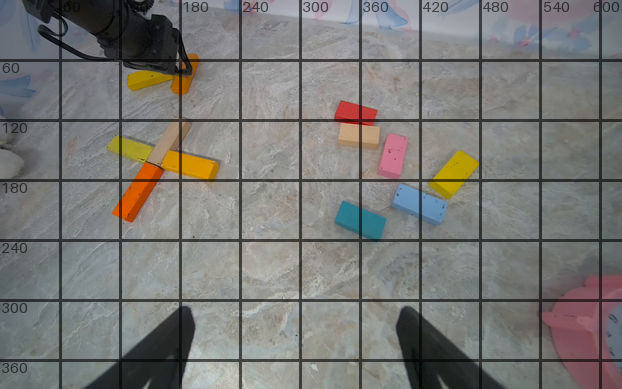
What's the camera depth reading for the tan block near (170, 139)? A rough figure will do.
Approximately 0.37 meters.
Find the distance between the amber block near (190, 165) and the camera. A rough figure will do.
That's 0.34 meters.
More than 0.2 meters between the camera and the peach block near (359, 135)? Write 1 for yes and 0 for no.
1
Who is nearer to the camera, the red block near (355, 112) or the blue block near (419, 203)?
The blue block, by the look of it.
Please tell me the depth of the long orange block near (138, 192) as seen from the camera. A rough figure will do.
Depth: 0.34 meters.
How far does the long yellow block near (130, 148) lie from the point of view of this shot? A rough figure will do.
Close to 0.37 meters.
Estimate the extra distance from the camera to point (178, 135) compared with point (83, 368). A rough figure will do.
Something like 0.10 meters.
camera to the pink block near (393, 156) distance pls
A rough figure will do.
Maybe 0.31 meters.
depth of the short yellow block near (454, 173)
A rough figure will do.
Roughly 0.29 meters.
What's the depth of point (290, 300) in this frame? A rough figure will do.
I'd estimate 0.27 meters.
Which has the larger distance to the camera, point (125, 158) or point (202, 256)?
It's point (125, 158).
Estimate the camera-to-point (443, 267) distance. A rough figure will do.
Estimated at 0.27 meters.
